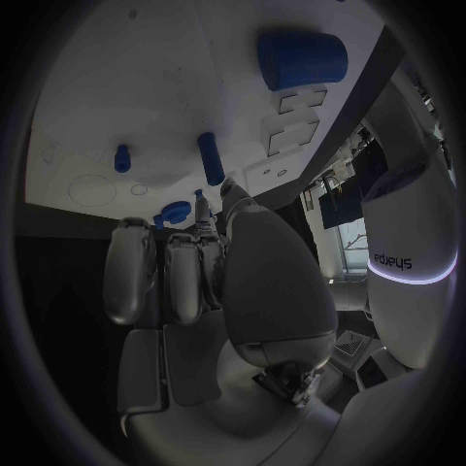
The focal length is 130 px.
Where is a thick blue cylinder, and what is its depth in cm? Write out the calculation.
Location: (211, 159)
Opposite edges: (204, 133), (217, 185)
Apparent span = √((217 − 204)² + (185 − 133)²) = 54 px
Actual span ≈ 4.4 cm
Distance = focal length × actual span ÷ apparent span = 130 × 4.4 ÷ 54 = 10.6 cm
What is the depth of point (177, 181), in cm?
17.2
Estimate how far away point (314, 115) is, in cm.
11.4
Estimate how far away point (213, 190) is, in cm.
25.3
